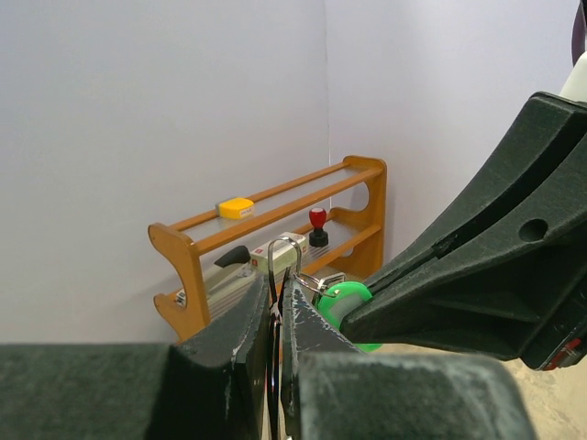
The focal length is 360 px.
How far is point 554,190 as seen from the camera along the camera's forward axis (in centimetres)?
12.2

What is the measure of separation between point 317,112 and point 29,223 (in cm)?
62.7

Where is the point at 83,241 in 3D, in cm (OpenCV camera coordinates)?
(-32.6, 2.8, 53.8)

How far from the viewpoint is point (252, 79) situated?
70.1cm

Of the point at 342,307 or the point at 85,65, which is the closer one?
the point at 342,307

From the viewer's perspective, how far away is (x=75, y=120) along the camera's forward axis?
495mm

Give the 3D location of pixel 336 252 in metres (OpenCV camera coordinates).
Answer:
(0.076, 0.058, 0.712)

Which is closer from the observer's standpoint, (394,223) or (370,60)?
(370,60)

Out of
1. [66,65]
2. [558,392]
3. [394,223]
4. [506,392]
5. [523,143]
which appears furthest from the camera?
[394,223]

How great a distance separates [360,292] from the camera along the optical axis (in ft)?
0.46

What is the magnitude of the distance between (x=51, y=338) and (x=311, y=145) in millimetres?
644

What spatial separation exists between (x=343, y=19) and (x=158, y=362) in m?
0.90

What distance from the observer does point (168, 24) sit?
559mm

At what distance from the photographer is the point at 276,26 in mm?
716

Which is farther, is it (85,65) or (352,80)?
(352,80)

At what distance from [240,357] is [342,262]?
2.876 ft

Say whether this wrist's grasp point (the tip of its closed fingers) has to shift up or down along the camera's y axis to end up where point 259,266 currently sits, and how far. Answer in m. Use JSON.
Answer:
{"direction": "down", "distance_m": 0.054}

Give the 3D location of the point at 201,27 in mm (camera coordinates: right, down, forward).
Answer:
(-164, -331, 600)

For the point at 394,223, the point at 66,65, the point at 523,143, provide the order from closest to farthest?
the point at 523,143
the point at 66,65
the point at 394,223

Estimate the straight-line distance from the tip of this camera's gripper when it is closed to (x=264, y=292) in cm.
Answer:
3.0

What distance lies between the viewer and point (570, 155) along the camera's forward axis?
0.403 ft

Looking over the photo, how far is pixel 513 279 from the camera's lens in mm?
143

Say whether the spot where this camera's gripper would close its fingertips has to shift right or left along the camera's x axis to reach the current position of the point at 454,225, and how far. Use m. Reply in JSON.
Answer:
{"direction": "right", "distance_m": 0.071}

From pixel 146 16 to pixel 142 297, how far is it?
45.6 centimetres

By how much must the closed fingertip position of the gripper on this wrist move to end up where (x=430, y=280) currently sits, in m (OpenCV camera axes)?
(0.058, -0.003, -0.015)

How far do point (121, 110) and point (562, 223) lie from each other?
57.6 centimetres

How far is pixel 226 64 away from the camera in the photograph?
65.0cm
